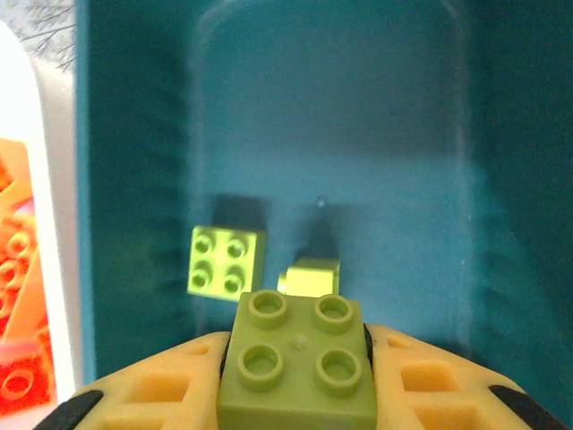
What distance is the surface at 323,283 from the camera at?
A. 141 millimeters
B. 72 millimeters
A
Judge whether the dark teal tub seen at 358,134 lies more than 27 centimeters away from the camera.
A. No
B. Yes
A
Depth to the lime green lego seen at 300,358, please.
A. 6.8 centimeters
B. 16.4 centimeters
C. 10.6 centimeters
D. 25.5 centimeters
A
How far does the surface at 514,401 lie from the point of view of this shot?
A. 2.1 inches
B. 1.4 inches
A
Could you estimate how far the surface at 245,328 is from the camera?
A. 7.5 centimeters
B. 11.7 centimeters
A
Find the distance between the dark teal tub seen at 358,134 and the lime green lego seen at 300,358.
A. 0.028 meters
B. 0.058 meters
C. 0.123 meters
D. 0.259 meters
C
